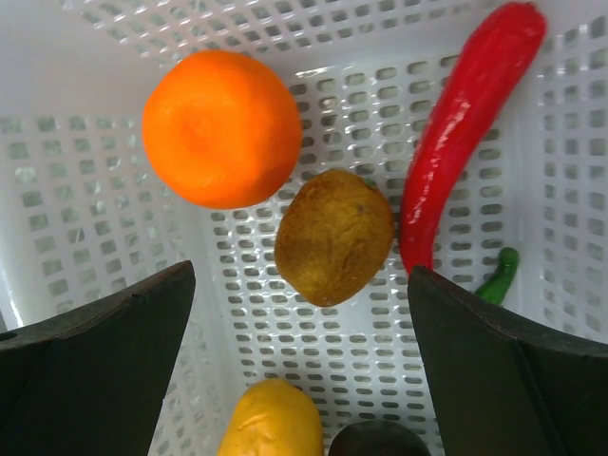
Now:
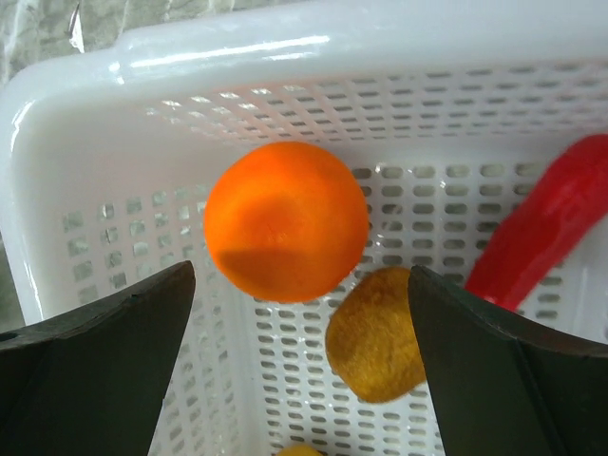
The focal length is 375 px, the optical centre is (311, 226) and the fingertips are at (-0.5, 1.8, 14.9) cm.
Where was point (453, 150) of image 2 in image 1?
[378, 52]
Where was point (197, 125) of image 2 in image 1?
[122, 35]
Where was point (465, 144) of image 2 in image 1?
[387, 43]
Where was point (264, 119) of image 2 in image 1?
[187, 24]
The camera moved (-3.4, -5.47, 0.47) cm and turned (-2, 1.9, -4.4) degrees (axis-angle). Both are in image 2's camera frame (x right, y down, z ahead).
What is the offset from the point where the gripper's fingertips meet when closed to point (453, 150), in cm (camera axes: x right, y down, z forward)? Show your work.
Match in image 1: (378, 52)
Lens distortion: small
With the camera's turn undone = (378, 52) rotated by (2, -1.9, 4.4) degrees = (380, 42)
Disparity in y = 42 - 150 = -108 px
Pixels from centre = 42 - 226 = -184 px
Depth = (focal length * move down - pixels from centre * move ahead) / disparity = (375 * (-5.47) - (-184) * 0.47) / (-108) = (-2051.25 - (-86.48)) / (-108) = -1964.77 / (-108) = 18.2 cm
Right of the camera = (x - centre x) * depth / focal length = (453 - 311) * 18.2 / 375 = 6.9 cm
Down from the camera = (y - centre y) * depth / focal length = (150 - 226) * 18.2 / 375 = -3.7 cm
From the fingertips = (right, down, depth) - fingertips = (6.9, -3.7, 18.2) - (-0.5, 1.8, 14.9) = (7.4, -5.5, 3.3) cm
Would closing now pinch that exact spot? no
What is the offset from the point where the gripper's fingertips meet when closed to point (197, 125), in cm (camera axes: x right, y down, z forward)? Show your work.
Match in image 1: (122, 35)
Lens distortion: small
With the camera's turn undone = (122, 35) rotated by (2, -1.9, 4.4) degrees = (119, 0)
Disparity in y = 0 - 125 = -125 px
Pixels from centre = 0 - 226 = -226 px
Depth = (focal length * move down - pixels from centre * move ahead) / disparity = (375 * (-5.47) - (-226) * 0.47) / (-125) = (-2051.25 - (-106.22)) / (-125) = -1945.03 / (-125) = 15.6 cm
Right of the camera = (x - centre x) * depth / focal length = (197 - 311) * 15.6 / 375 = -4.7 cm
Down from the camera = (y - centre y) * depth / focal length = (125 - 226) * 15.6 / 375 = -4.2 cm
From the fingertips = (right, down, depth) - fingertips = (-4.7, -4.2, 15.6) - (-0.5, 1.8, 14.9) = (-4.2, -6.0, 0.7) cm
Would closing now pinch that exact spot? no
